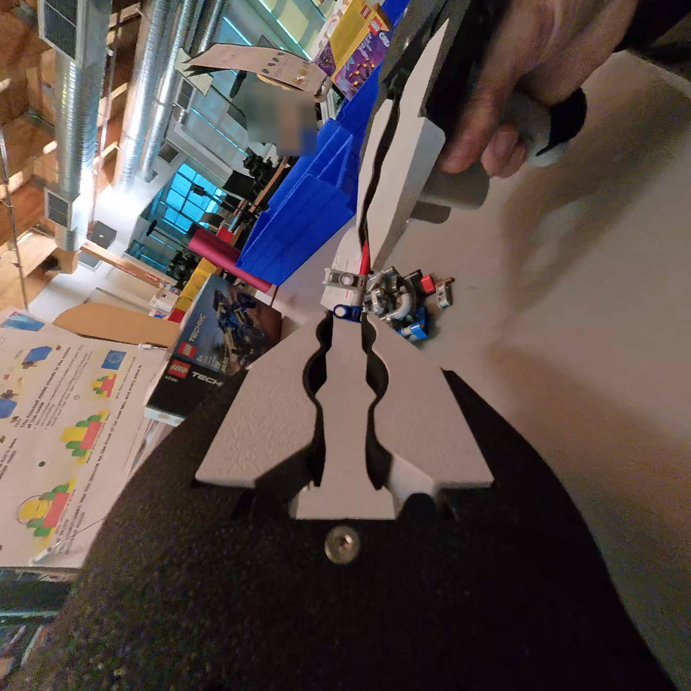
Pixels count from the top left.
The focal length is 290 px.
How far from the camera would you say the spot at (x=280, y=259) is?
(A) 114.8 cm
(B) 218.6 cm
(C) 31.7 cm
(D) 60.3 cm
(D)
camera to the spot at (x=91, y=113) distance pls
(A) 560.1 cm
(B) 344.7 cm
(B)
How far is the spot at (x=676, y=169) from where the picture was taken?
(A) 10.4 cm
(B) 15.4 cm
(B)
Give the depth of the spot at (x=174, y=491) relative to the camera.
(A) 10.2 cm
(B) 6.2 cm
(B)
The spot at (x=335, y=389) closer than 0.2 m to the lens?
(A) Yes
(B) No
(B)
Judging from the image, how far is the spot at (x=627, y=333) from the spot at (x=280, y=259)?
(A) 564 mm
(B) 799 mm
(A)
